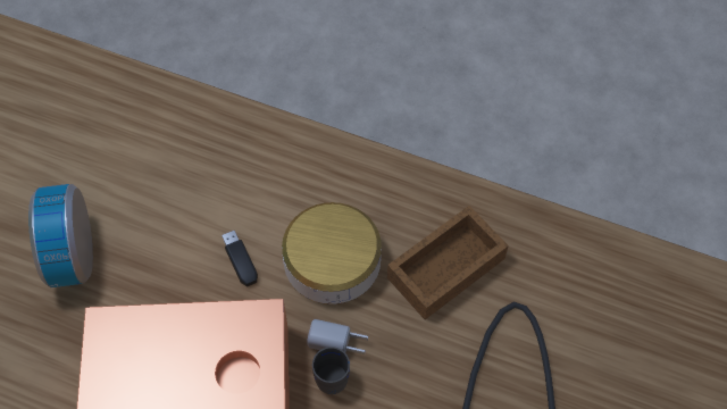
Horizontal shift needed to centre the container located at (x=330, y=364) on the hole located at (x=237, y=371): 0.073 meters
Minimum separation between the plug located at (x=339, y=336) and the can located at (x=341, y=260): 0.020 meters
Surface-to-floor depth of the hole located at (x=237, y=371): 0.015 meters
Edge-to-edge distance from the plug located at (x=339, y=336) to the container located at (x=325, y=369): 0.006 meters
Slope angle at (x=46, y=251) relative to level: 44 degrees
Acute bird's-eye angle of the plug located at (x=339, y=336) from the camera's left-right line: 13 degrees
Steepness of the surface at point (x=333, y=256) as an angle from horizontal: 0 degrees
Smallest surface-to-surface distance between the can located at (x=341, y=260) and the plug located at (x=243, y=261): 0.024 meters
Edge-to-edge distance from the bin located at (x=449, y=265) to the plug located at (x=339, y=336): 0.051 meters
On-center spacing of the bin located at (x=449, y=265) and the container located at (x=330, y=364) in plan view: 0.142 meters
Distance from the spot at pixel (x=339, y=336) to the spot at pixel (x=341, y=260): 0.065 meters
